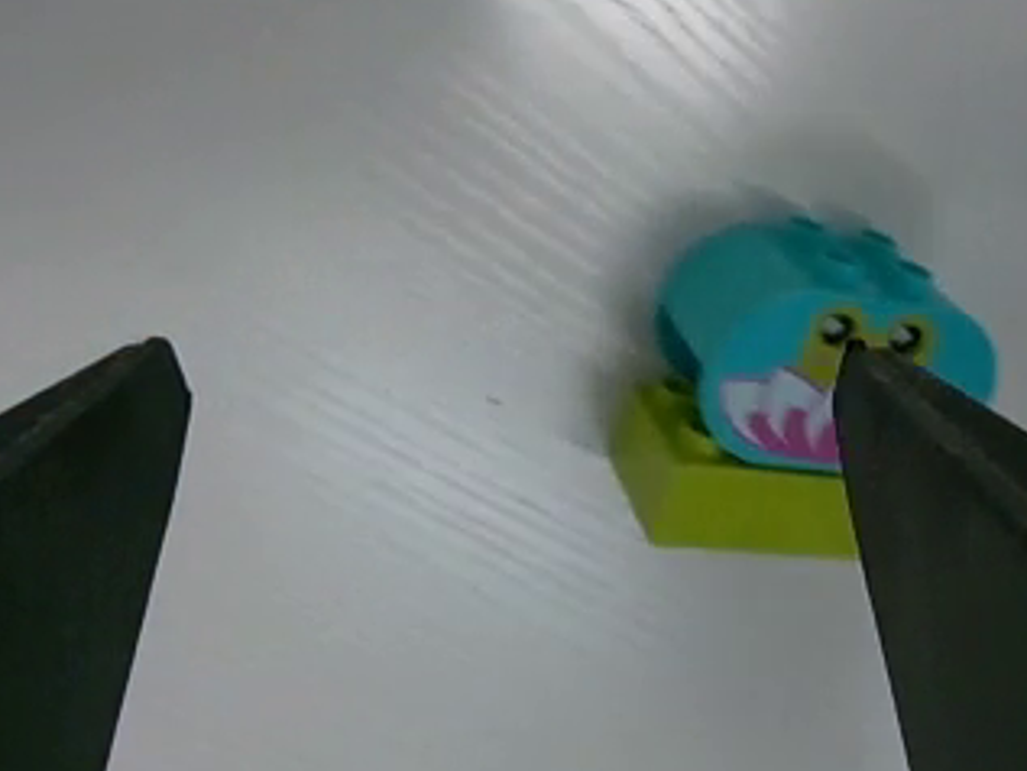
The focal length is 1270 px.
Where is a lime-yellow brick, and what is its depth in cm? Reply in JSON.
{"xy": [730, 484], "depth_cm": 24.7}
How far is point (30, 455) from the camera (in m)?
0.108
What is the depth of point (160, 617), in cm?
26.7
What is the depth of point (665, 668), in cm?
30.4
